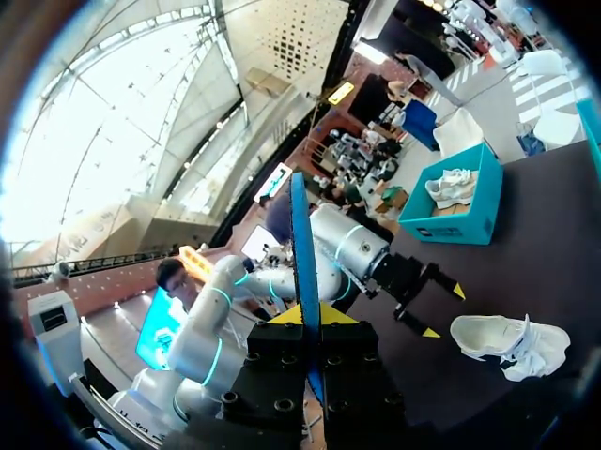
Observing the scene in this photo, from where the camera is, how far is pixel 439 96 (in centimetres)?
360.1

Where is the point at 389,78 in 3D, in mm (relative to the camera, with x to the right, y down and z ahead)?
(2460, -4964, 4657)

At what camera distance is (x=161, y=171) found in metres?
3.89

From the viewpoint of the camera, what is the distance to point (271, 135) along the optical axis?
254.88 inches

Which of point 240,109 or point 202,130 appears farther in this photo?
point 240,109

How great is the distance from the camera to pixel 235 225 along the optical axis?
727.2 cm

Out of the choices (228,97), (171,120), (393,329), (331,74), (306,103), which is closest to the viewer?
(393,329)

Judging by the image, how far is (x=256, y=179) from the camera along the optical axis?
7.21m

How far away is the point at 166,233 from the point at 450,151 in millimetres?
6977

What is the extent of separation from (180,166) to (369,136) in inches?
203.43

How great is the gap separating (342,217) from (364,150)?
14.357 ft

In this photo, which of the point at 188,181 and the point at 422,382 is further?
the point at 188,181

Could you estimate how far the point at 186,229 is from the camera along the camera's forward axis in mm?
5900

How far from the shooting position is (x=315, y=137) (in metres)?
6.70

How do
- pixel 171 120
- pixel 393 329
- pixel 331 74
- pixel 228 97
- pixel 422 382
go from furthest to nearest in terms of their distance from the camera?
pixel 331 74, pixel 228 97, pixel 171 120, pixel 393 329, pixel 422 382

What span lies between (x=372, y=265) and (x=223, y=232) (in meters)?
7.84

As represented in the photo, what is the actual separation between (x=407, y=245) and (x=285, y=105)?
22.048ft

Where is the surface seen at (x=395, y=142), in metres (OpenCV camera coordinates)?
(2.119, -2.288, 4.420)

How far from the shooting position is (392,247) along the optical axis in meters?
0.93

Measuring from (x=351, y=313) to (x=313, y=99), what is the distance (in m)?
7.25

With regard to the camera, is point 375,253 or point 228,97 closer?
point 375,253

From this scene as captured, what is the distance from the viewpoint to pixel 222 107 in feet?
14.74

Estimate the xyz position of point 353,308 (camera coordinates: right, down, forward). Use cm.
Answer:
(19.8, 38.8, 91.4)
